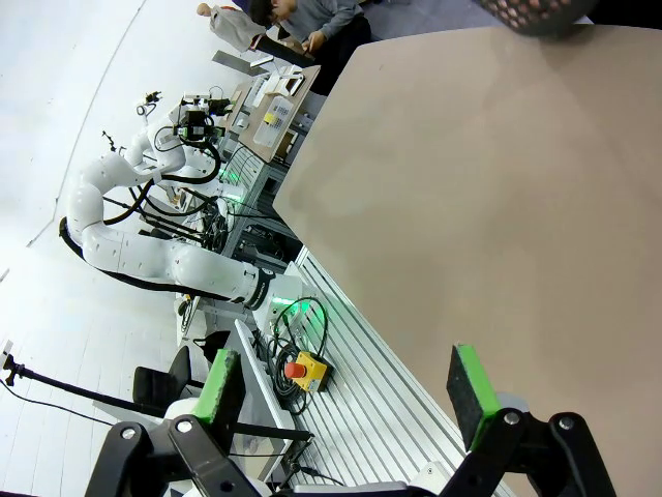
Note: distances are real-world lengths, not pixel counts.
<question>Work out how far the spot at pixel (26, 201) is from the spot at pixel (112, 37).</question>
<answer>Just about 1.90 m.</answer>
<question>Under 2 m from the camera, the spot at pixel (339, 80)? True or false?</question>
<answer>True.</answer>
<question>Distance between the spot at pixel (73, 475) and the spot at pixel (149, 31) please</question>
<answer>About 3.71 m apart.</answer>
